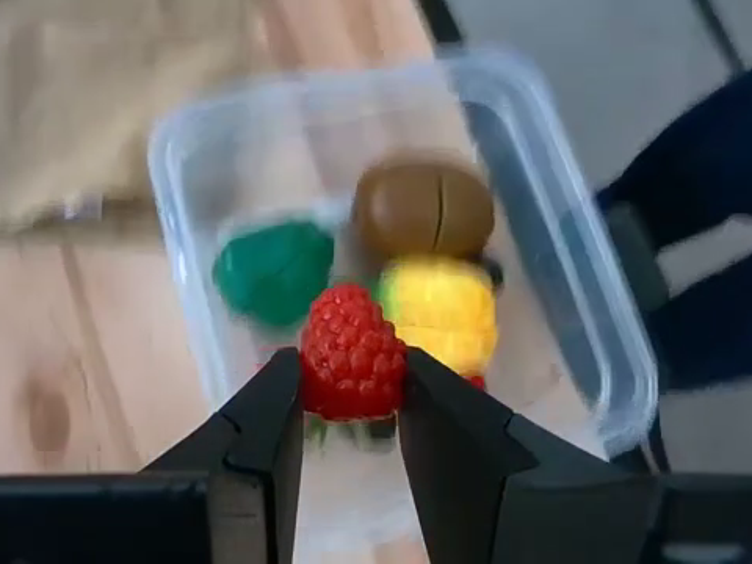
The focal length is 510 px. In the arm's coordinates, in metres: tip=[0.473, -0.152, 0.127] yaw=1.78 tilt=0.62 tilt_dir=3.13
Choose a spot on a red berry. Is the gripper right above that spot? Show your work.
Red berry: pixel (351, 353)
Going straight down, the gripper lands at: (358, 375)
Error right in the picture ≈ -0.004 m
Error up in the picture ≈ 0.003 m
Picture right, in the arm's axes = (cos(yaw), sin(yaw)) = (cos(1.78), sin(1.78)) = (-0.208, 0.978)
Picture up, in the arm's axes = (-sin(yaw), cos(yaw)) = (-0.978, -0.208)
Move = error right * picture right + error up * picture up = -0.004 * (-0.208, 0.978) + 0.003 * (-0.978, -0.208) = (-0.002, -0.005) m
Goal = tip + move = (0.473, -0.152) + (-0.002, -0.005) = (0.471, -0.157) m
Distance to move = sqrt((-0.002)^2 + (-0.005)^2) = 0.005 m
Lined up (within 0.02 m)? 0.005 < 0.02, so yes
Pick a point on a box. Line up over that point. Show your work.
Box: pixel (575, 282)
Going straight down, the gripper lands at: (358, 375)
Error right in the picture ≈ 0.120 m
Error up in the picture ≈ 0.048 m
Picture right, in the arm's axes = (cos(yaw), sin(yaw)) = (cos(1.78), sin(1.78)) = (-0.208, 0.978)
Picture up, in the arm's axes = (-sin(yaw), cos(yaw)) = (-0.978, -0.208)
Move = error right * picture right + error up * picture up = 0.120 * (-0.208, 0.978) + 0.048 * (-0.978, -0.208) = (-0.072, 0.107) m
Goal = tip + move = (0.473, -0.152) + (-0.072, 0.107) = (0.401, -0.045) m
Distance to move = sqrt((-0.072)^2 + 0.107^2) = 0.129 m
Already lined up (within 0.02 m)? 0.129 >= 0.02, so no
